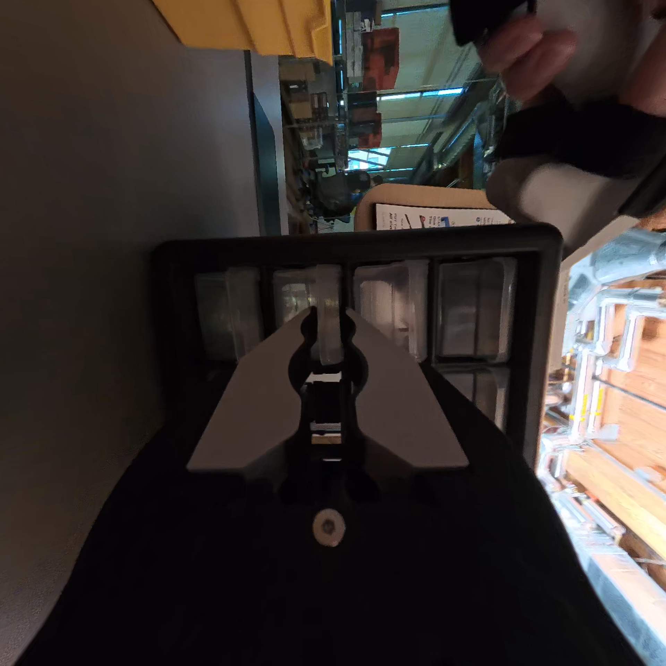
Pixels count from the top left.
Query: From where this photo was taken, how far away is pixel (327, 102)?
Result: approximately 3.607 m
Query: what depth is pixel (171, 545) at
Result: approximately 0.048 m
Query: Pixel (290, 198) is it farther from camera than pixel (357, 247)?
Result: yes
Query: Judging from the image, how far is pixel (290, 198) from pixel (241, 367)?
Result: approximately 4.490 m
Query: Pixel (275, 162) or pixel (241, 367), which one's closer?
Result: pixel (241, 367)
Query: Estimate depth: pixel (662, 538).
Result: approximately 1.897 m
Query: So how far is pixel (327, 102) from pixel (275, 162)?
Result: approximately 4.175 m
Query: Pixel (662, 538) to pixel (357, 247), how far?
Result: approximately 3.178 m
